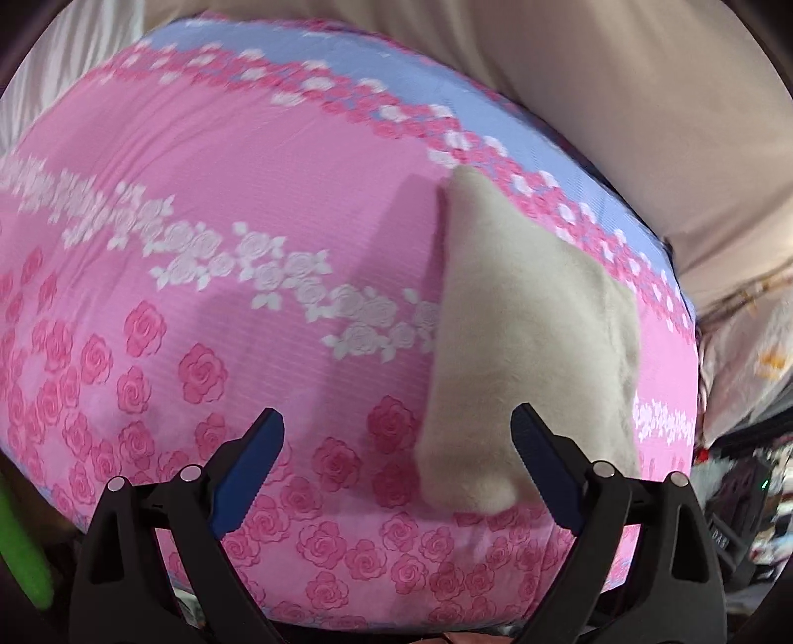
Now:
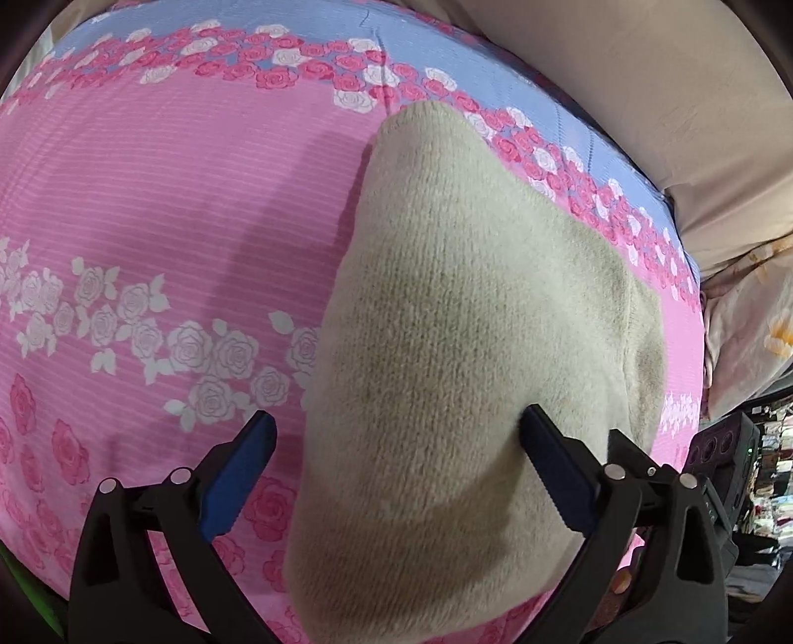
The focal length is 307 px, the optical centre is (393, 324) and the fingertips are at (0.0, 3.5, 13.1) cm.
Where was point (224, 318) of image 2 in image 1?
[373, 287]
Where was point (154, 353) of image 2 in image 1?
[318, 301]
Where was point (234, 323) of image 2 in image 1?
[381, 291]
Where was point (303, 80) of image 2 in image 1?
[406, 136]
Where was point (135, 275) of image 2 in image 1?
[299, 245]
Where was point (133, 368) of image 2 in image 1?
[295, 309]
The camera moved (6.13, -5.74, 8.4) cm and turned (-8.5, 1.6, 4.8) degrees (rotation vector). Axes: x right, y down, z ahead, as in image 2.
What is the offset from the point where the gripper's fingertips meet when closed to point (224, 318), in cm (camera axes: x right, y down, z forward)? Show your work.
Match in image 1: (373, 287)
Lens distortion: too large to triangulate
Depth by eye ≈ 14.0 cm
Right of the camera ≈ -8.6 cm
Down from the camera ≈ -0.3 cm
From the fingertips = (right, down, depth) - fingertips = (-8.6, -0.3, 14.0) - (0.0, 3.5, 13.1) = (-8.6, -3.8, 0.9) cm
Would the fingertips close on that exact spot? no
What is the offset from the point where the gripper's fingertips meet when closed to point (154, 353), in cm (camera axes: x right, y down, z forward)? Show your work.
Match in image 1: (318, 301)
Lens distortion: too large to triangulate
Depth by eye ≈ 12.2 cm
Right of the camera ≈ -12.3 cm
Down from the camera ≈ 1.5 cm
From the fingertips = (right, down, depth) - fingertips = (-12.3, 1.5, 12.2) - (0.0, 3.5, 13.1) = (-12.3, -2.0, -0.9) cm
Would the fingertips close on that exact spot? no
